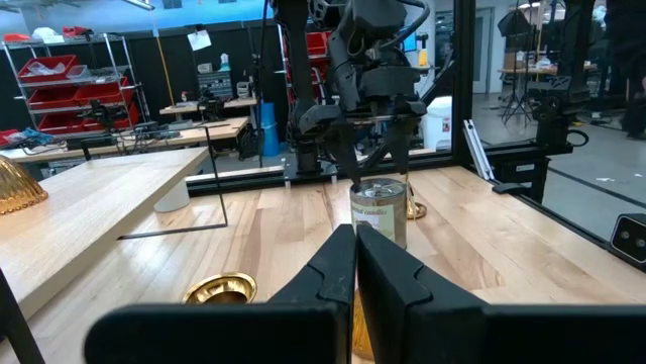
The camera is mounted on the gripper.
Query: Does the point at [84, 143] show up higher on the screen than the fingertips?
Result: yes
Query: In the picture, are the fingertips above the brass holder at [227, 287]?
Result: yes
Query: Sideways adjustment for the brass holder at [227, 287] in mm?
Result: 118mm left
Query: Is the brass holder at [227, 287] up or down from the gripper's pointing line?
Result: down
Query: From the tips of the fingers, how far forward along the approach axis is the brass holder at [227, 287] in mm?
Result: 200mm
